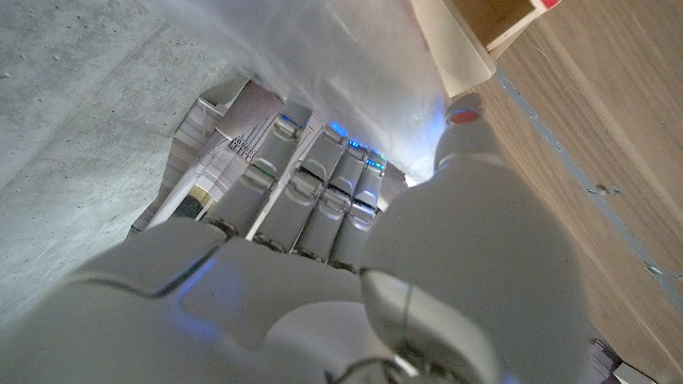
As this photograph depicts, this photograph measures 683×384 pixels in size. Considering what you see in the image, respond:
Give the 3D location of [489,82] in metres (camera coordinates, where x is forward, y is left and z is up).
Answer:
(0.384, -0.236, 0.176)

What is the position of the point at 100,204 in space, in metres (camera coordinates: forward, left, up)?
(0.587, 0.601, -0.010)

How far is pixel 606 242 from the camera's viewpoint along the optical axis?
43.0 centimetres

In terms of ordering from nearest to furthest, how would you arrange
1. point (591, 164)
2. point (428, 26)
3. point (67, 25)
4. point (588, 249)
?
point (428, 26) → point (67, 25) → point (591, 164) → point (588, 249)

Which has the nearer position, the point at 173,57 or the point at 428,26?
the point at 428,26

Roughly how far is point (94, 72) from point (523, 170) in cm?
74.3

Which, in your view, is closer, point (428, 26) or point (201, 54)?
point (428, 26)

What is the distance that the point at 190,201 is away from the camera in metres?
0.586

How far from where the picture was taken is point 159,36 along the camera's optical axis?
39.5cm

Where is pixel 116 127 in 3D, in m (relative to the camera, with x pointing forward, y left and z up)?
(0.457, 0.438, 0.129)

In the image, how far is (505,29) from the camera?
215mm

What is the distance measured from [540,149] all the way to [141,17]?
0.656m

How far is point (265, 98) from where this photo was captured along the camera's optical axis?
54.4 cm

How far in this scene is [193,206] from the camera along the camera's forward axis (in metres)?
0.593

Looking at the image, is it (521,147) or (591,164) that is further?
(521,147)

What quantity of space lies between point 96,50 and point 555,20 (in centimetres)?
58.7

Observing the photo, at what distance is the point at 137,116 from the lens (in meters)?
0.477

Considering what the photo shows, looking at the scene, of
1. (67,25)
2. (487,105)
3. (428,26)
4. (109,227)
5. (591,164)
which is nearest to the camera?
(428,26)

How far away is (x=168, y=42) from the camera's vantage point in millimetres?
414

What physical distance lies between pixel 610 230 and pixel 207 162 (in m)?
0.777

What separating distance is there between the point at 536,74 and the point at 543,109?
5.5 centimetres

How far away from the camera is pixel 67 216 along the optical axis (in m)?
0.525

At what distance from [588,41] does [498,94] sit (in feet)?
0.444
